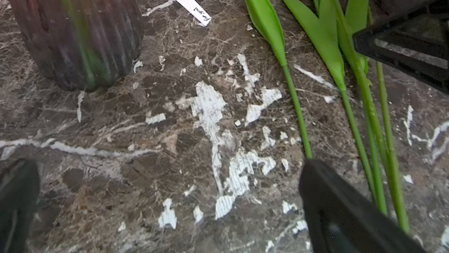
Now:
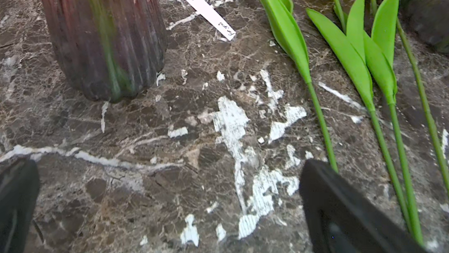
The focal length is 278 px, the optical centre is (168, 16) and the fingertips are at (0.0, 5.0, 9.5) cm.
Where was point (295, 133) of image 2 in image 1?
[271, 115]
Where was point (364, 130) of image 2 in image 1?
[336, 109]
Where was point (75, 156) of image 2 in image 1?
[51, 147]
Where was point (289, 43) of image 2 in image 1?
[265, 27]
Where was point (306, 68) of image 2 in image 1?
[281, 51]
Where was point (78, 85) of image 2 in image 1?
[50, 75]
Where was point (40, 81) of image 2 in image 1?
[12, 72]
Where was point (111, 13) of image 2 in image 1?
[79, 0]
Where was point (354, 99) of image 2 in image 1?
[327, 80]
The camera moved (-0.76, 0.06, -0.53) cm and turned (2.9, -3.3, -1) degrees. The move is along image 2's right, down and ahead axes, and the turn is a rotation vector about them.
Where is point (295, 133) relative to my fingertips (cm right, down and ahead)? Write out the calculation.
In image 1: (271, 115)
Lens distortion: small
Corrected for the turn = (271, 115) rotated by (-2.9, 3.3, 1) degrees = (290, 136)
Parallax in x = 290 − 295 = -5 px, too small to triangulate
Depth ≈ 25.7 cm
Right of the camera ≈ 11.8 cm
Down from the camera ≈ 10.2 cm
Offset = (right, down, depth) − fingertips = (11.8, 10.2, 25.7) − (0.0, 5.0, 9.5) = (11.8, 5.2, 16.2) cm
Between the fingers? no
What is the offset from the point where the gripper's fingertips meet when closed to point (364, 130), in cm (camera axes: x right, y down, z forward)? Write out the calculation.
In image 1: (336, 109)
Lens distortion: small
Corrected for the turn = (336, 109) rotated by (-2.9, 3.3, 1) degrees = (360, 132)
Parallax in x = 360 − 364 = -4 px, too small to triangulate
Depth ≈ 26.1 cm
Right of the camera ≈ 18.5 cm
Down from the camera ≈ 10.0 cm
Offset = (right, down, depth) − fingertips = (18.5, 10.0, 26.1) − (0.0, 5.0, 9.5) = (18.5, 5.0, 16.6) cm
Between the fingers? no
